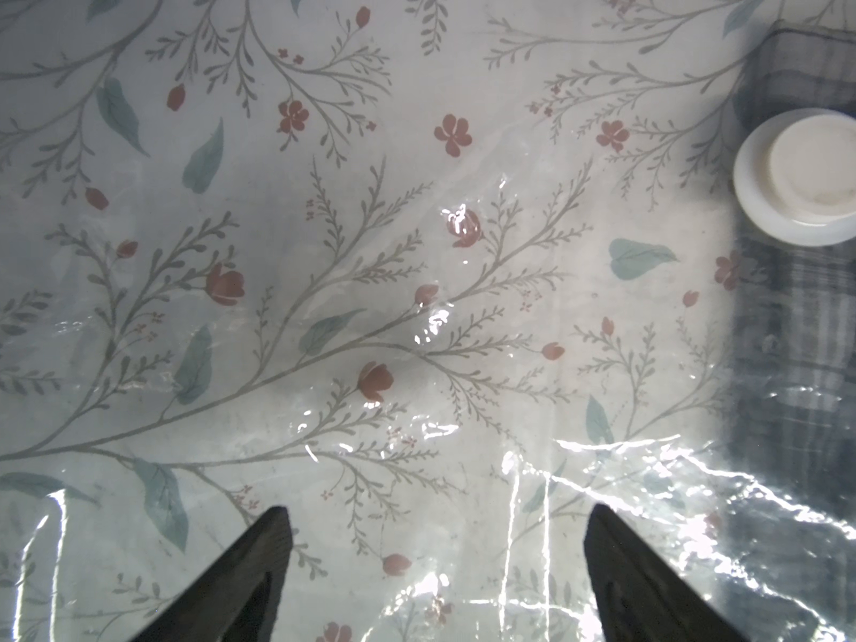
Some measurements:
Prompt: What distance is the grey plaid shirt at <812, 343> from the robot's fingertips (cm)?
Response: 17.6

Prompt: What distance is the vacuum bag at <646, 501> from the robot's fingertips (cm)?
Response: 12.0

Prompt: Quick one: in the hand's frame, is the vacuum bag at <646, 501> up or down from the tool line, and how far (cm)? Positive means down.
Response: 5.5

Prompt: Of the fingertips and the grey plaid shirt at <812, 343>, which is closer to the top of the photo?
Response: the grey plaid shirt at <812, 343>

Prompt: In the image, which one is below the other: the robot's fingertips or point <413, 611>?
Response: point <413, 611>

